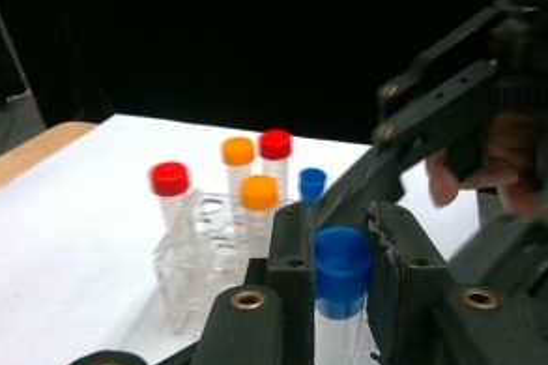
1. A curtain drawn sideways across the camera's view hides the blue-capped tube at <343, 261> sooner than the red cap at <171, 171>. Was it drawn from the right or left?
right
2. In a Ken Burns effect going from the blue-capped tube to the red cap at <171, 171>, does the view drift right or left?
left
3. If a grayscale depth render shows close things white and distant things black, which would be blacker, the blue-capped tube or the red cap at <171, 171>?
the red cap
